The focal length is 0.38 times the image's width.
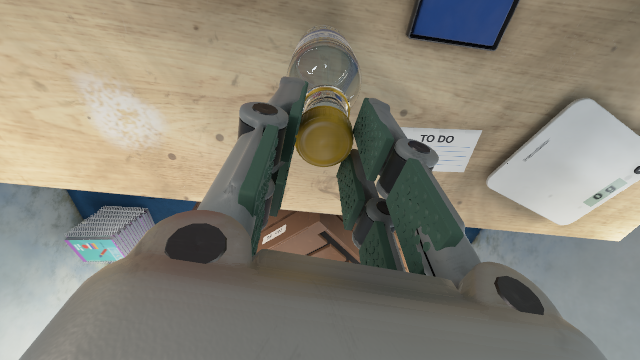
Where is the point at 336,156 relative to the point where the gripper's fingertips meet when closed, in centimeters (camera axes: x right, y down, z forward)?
(0.7, 0.3, 0.9)

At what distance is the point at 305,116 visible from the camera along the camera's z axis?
13.1cm

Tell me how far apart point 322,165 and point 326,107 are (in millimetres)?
31

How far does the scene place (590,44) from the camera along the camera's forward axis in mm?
320

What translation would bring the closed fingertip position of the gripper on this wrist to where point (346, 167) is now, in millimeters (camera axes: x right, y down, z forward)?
(12, 8, 12)

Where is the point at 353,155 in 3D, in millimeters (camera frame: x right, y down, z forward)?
(18, -13, 140)

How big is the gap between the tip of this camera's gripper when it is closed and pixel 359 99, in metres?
0.258

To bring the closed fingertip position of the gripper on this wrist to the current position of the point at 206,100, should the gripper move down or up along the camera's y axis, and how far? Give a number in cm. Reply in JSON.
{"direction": "up", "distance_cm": 9.6}

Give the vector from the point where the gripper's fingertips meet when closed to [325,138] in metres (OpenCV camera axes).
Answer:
(0.001, -0.006, 0.003)

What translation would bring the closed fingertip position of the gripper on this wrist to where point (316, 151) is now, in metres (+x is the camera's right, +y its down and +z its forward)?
(-0.004, 0.000, 0.007)

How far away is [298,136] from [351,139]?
27mm

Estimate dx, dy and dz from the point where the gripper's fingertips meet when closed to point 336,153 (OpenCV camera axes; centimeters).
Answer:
(0.7, 0.1, 0.8)

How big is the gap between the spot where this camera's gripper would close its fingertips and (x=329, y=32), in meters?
0.163

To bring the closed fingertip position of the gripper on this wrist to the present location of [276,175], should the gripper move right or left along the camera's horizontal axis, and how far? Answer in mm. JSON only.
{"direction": "left", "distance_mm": 22}

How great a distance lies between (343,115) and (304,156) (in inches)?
1.16

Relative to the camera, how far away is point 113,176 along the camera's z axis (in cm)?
43.9

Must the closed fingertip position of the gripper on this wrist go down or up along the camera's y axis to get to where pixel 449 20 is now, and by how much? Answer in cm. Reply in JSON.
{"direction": "up", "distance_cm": 16.6}

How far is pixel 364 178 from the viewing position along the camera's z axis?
12.4 centimetres

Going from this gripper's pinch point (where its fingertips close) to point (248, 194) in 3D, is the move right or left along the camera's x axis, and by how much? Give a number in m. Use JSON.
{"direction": "left", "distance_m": 0.017}

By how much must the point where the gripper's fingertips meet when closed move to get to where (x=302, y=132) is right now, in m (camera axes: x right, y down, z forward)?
(-0.011, -0.009, 0.001)
